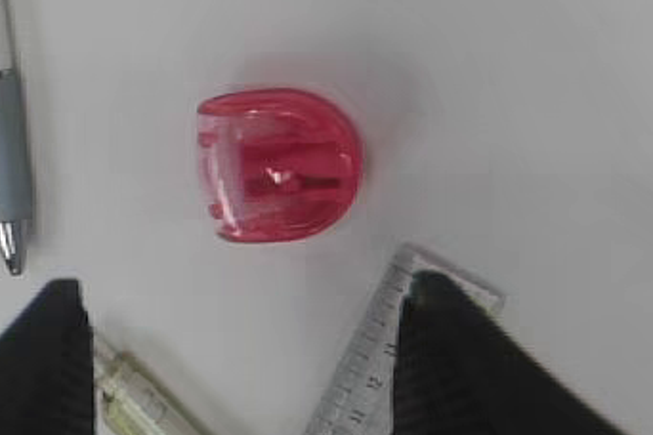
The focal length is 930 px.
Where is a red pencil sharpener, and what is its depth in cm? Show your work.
Location: (279, 151)
Endpoints: (201, 165), (361, 165)
Size in the image = 361 − 201 = 160 px
Actual size ≈ 3.9 cm
Distance from the camera = focal length × actual size ÷ size in the image = 930 × 3.9 ÷ 160 = 22.7 cm
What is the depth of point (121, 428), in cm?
25.4
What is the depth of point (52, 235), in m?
0.26
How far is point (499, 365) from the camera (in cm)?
9.3
